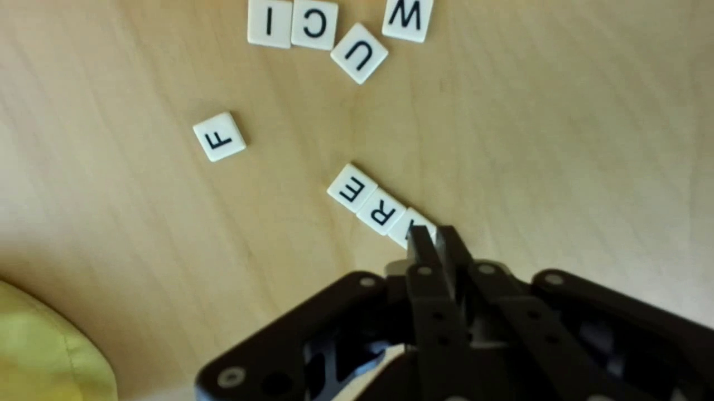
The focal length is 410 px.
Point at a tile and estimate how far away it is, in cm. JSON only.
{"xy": [216, 131], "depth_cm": 19.1}
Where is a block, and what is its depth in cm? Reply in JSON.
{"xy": [358, 54], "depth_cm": 17.7}
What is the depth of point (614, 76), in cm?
17.7
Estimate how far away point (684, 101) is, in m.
0.179
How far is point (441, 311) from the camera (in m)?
0.100
